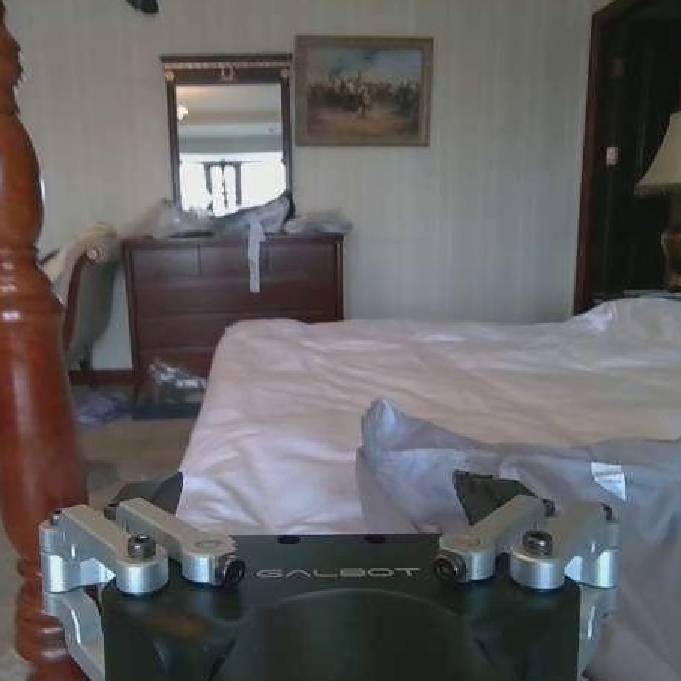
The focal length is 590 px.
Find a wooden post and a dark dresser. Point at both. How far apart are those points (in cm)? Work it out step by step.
Wooden post: pixel (39, 475), depth: about 64.5 cm
Dark dresser: pixel (187, 286), depth: about 317.5 cm
Offset across the image: about 54.2 cm
Depth offset = 317.5 - 64.5 = 253.0 cm
Total distance = sqrt(offset across the image^2 + depth offset^2) = sqrt(54.2^2 + 253.0^2) = 258.7 cm
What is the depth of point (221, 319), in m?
3.219
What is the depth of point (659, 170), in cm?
241.8
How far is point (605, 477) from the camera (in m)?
0.527
